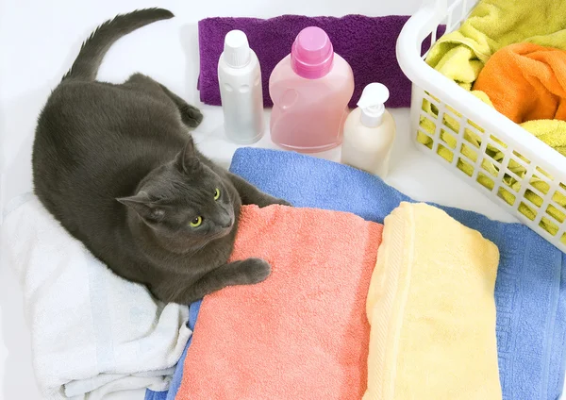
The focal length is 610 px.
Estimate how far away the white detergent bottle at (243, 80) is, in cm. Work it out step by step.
Edge pixels: (235, 30), (246, 144)
Actual size ≈ 20.3 cm
Size in the image = √((246 - 235)² + (144 - 30)²) = 115 px
Depth = focal length × actual size / size in the image = 610 × 20.3 / 115 = 107.7 cm
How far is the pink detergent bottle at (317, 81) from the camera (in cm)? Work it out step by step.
Edge pixels: (311, 26), (311, 153)
Actual size ≈ 22.5 cm
Size in the image = 153 - 26 = 127 px
Depth = focal length × actual size / size in the image = 610 × 22.5 / 127 = 108.1 cm
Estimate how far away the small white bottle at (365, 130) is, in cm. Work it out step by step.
Edge pixels: (381, 83), (362, 170)
Actual size ≈ 14.9 cm
Size in the image = √((381 - 362)² + (170 - 83)²) = 89 px
Depth = focal length × actual size / size in the image = 610 × 14.9 / 89 = 102.1 cm
